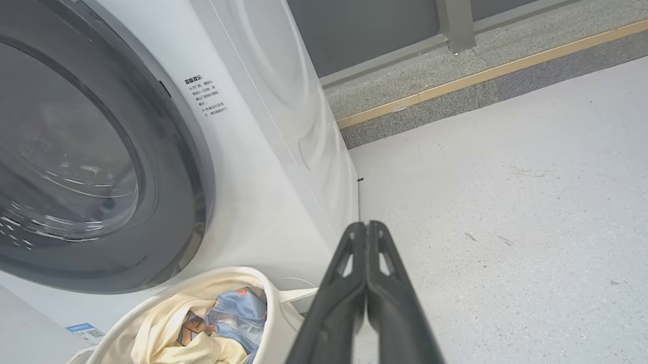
I'd like to know which is nearer the camera: the yellow strip located at (547, 53) or the surface at (403, 39).

the yellow strip located at (547, 53)

I'd like to know which is nearer the camera: the surface at (137, 56) or the surface at (622, 195).

the surface at (137, 56)

I'd like to know which is nearer the camera: the surface at (332, 125) or the surface at (274, 98).

the surface at (274, 98)

I'd like to know which is nearer the camera: the surface at (225, 163) or the surface at (474, 99).

the surface at (225, 163)

